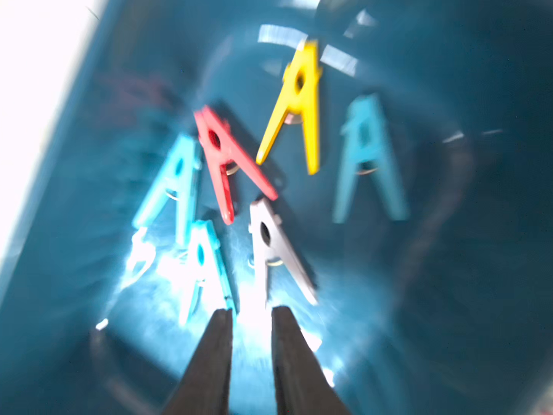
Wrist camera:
If the red clothespin located at (224,152) were turned to face away from the light blue clothespin located at (367,145), which way would it face in the image, left or right? Answer: left
If this photo were mirrored by mistake, on which side of the red clothespin located at (224,152) would the light blue clothespin located at (367,145) appear, right or left? Answer: left
